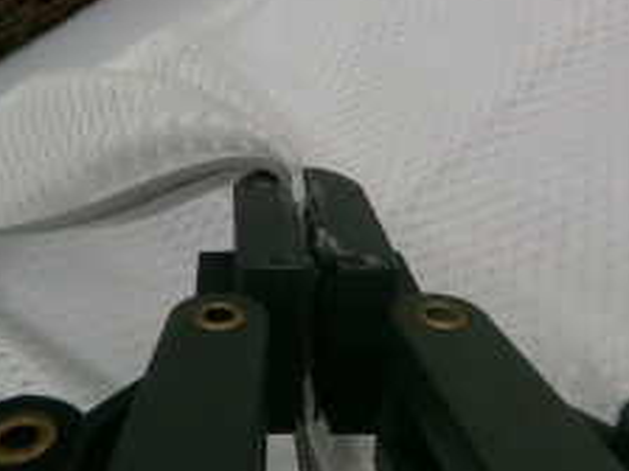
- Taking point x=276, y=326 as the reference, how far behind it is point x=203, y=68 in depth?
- Close to 16.7 cm.
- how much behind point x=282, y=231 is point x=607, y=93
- I'd say 12.6 cm.
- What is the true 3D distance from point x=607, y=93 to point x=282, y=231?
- About 17.2 cm apart.
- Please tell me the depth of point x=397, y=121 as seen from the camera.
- About 21.9 cm.
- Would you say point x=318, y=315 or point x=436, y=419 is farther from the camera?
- Point x=318, y=315.
